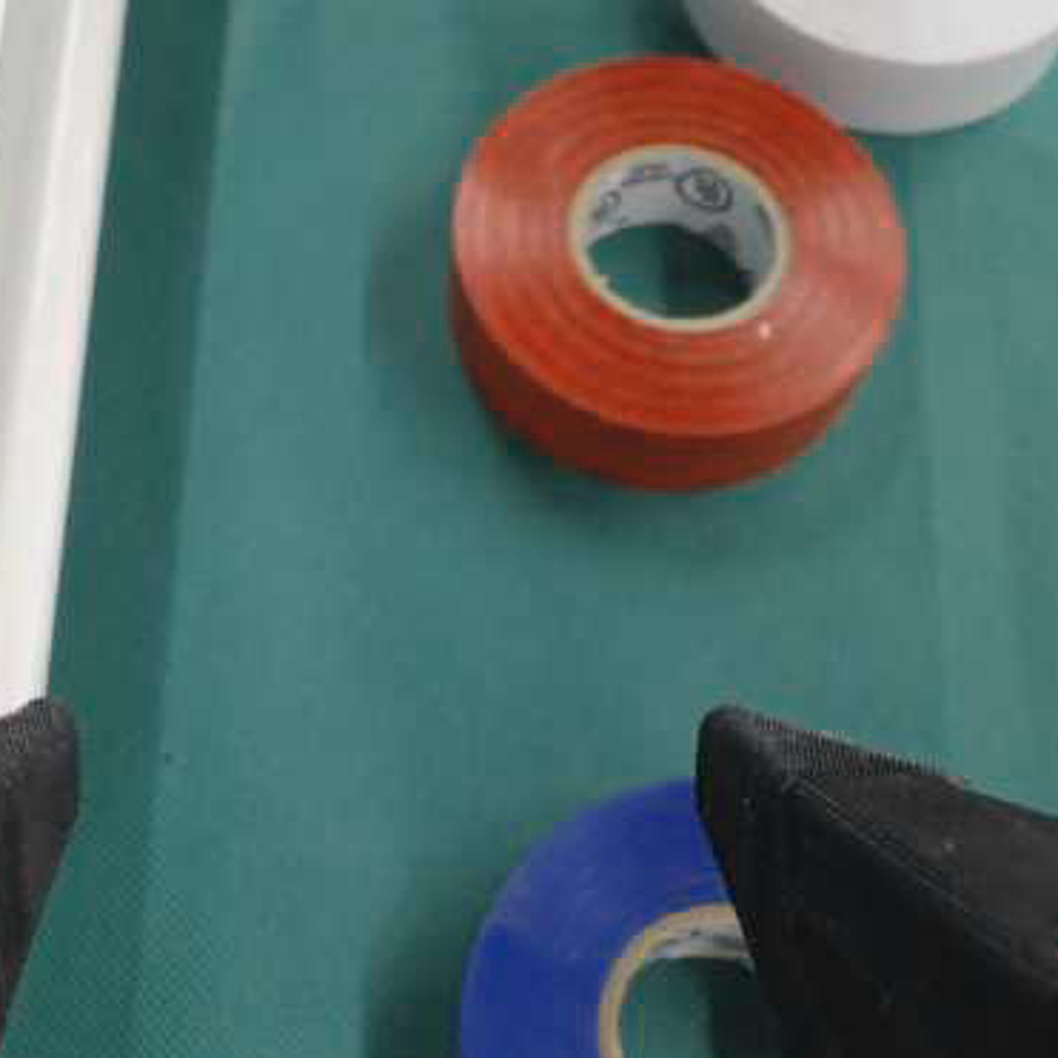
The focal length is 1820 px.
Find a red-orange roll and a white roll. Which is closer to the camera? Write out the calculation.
Red-orange roll: at (651, 400), depth ≈ 28.4 cm
White roll: at (888, 64), depth ≈ 31.7 cm
Comparison: 28.4 < 31.7
Closer to the camera: red-orange roll
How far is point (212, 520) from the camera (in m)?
0.29
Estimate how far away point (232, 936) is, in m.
0.27
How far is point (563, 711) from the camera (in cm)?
28.3
